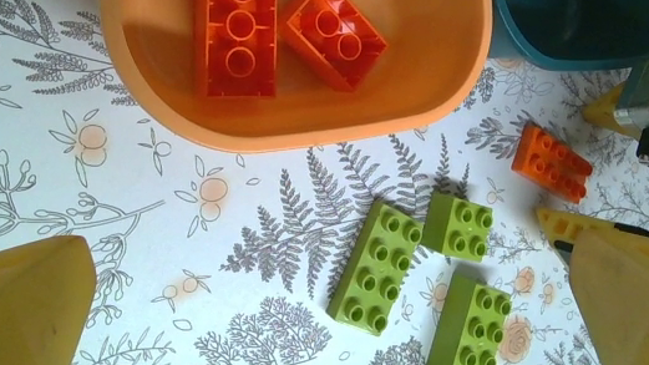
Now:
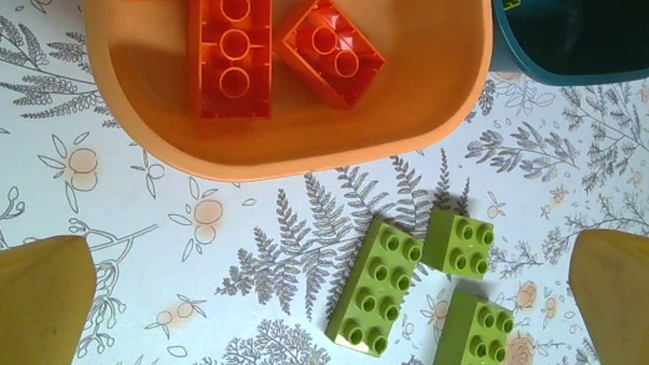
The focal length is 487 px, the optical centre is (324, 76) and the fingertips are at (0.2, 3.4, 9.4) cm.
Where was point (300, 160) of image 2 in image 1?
[304, 133]
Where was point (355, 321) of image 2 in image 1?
[356, 299]
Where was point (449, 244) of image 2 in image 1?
[448, 227]
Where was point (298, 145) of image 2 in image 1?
[302, 122]
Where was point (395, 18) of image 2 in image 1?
[397, 3]
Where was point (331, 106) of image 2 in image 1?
[334, 88]
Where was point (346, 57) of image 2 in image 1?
[349, 40]
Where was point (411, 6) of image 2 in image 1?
out of view
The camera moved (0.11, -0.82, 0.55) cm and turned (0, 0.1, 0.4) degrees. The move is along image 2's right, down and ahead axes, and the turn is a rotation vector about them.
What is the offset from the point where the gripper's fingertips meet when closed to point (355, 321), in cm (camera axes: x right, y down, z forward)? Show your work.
Same point in image 1: (356, 299)
Lens distortion: small
With the camera's turn undone = (356, 299) rotated by (0, -0.1, -0.4) degrees = (357, 299)
Disparity in y = 299 − 321 = -22 px
Pixels from centre = 299 − 76 = 223 px
Depth = (focal length × move down − pixels from centre × move ahead) ÷ disparity = (487 × (-0.82) − 223 × 0.55) ÷ (-22) = (-399.34 − 122.65) ÷ (-22) = -521.99 ÷ (-22) = 23.7 cm
Right of the camera = (x − centre x) × depth ÷ focal length = (355 − 324) × 23.7 ÷ 487 = 1.5 cm
Down from the camera = (y − centre y) × depth ÷ focal length = (321 − 76) × 23.7 ÷ 487 = 11.9 cm
Offset = (right, down, depth) − fingertips = (1.5, 11.9, 23.7) − (0.2, 3.4, 9.4) = (1.3, 8.5, 14.3) cm
Would the fingertips close on that exact spot? no
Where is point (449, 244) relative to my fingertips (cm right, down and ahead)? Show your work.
Same point in image 1: (448, 227)
Lens distortion: small
With the camera's turn undone = (448, 227) rotated by (0, -0.1, -0.4) degrees = (448, 226)
Disparity in y = 226 − 244 = -18 px
Pixels from centre = 226 − 76 = 150 px
Depth = (focal length × move down − pixels from centre × move ahead) ÷ disparity = (487 × (-0.82) − 150 × 0.55) ÷ (-18) = (-399.34 − 82.5) ÷ (-18) = -481.84 ÷ (-18) = 26.8 cm
Right of the camera = (x − centre x) × depth ÷ focal length = (449 − 324) × 26.8 ÷ 487 = 6.9 cm
Down from the camera = (y − centre y) × depth ÷ focal length = (244 − 76) × 26.8 ÷ 487 = 9.2 cm
Offset = (right, down, depth) − fingertips = (6.9, 9.2, 26.8) − (0.2, 3.4, 9.4) = (6.7, 5.8, 17.4) cm
Would the fingertips close on that exact spot? no
